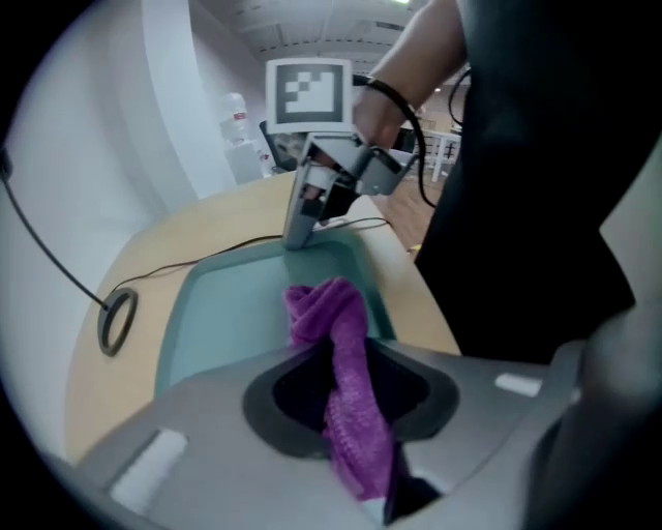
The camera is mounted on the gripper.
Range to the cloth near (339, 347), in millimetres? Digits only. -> 104
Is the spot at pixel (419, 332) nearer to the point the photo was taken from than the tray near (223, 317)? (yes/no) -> yes
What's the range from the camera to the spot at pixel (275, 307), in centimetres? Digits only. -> 14.4
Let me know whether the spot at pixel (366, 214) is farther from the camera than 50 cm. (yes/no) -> no
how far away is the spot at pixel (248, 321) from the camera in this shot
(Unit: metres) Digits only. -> 0.136
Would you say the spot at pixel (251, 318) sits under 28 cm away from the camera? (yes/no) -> yes
